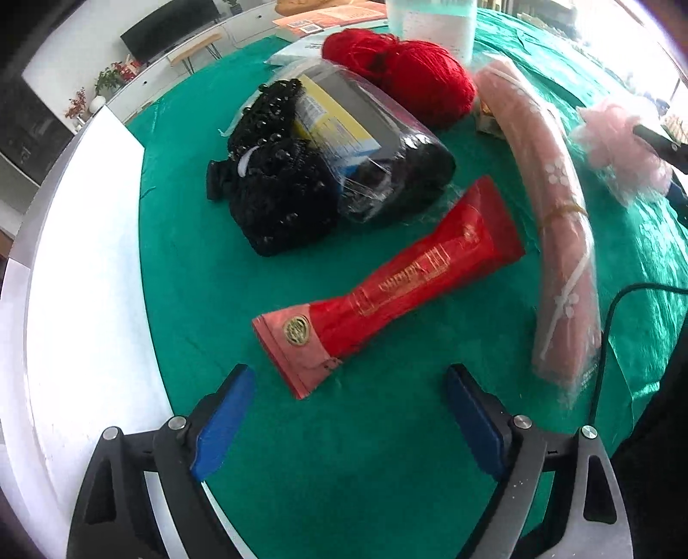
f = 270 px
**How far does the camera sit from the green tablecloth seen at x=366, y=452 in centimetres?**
11.3

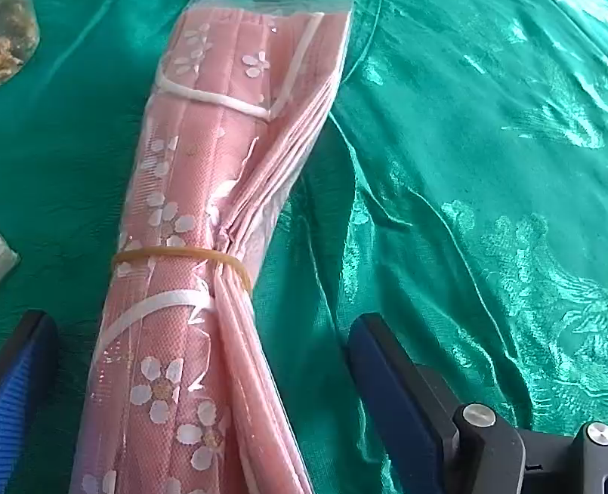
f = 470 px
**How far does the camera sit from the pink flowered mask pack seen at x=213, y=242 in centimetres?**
10.2

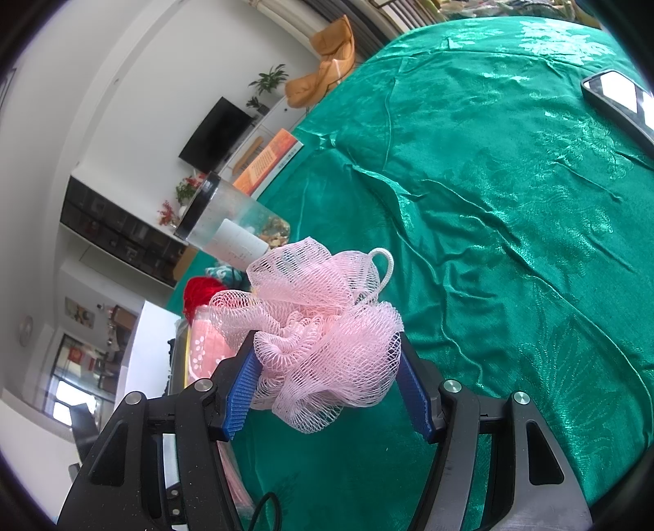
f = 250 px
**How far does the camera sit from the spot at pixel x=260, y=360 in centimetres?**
10.7

